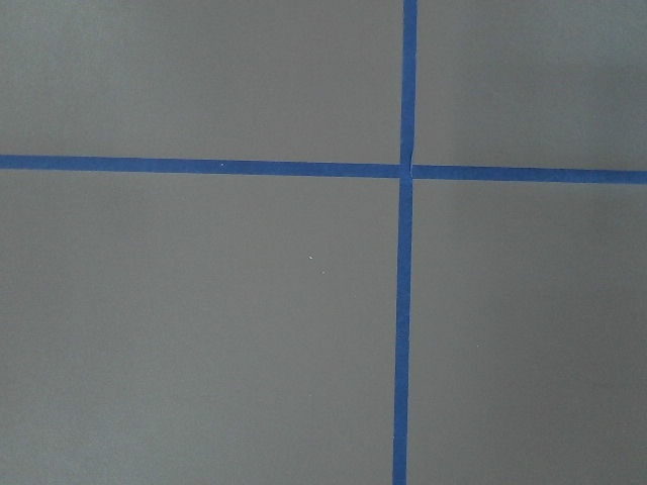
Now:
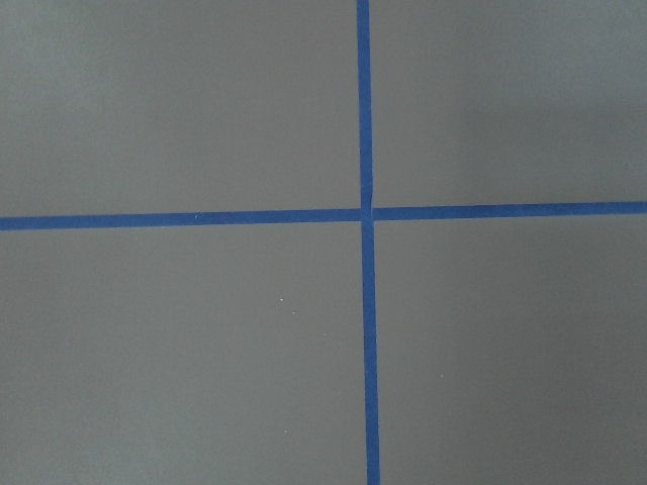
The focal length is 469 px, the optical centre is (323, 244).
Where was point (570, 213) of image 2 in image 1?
[621, 181]
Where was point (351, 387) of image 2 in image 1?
[379, 353]
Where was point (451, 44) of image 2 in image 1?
out of view
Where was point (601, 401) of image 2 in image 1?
[638, 379]
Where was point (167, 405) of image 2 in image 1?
[184, 363]
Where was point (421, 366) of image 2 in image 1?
[454, 334]
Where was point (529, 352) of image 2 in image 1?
[568, 324]
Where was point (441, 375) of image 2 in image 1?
[474, 345]
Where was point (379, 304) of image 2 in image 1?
[414, 267]
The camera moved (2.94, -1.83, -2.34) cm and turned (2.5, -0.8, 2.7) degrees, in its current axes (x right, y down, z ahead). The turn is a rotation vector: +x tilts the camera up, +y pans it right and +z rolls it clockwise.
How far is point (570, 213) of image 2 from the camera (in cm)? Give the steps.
Same point in image 1: (621, 181)
Lens distortion: small
Without the rotation = (621, 181) rotated by (-2.5, 0.8, -2.7) degrees = (626, 187)
Shift in x = 626 − 570 = 56 px
Pixels from centre = 626 − 323 = 303 px
Depth = (focal length × move right − pixels from centre × move ahead) / shift = (469 × 2.94 − 303 × (-2.34)) / 56 = (1378.86 − (-709.02)) / 56 = 2087.88 / 56 = 37.3 cm
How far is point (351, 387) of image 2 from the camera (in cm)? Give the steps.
Same point in image 1: (379, 353)
Lens distortion: small
Without the rotation = (379, 353) rotated by (-2.5, 0.8, -2.7) degrees = (392, 372)
Shift in x = 392 − 351 = 41 px
Pixels from centre = 392 − 323 = 69 px
Depth = (focal length × move right − pixels from centre × move ahead) / shift = (469 × 2.94 − 69 × (-2.34)) / 41 = (1378.86 − (-161.46)) / 41 = 1540.32 / 41 = 37.6 cm
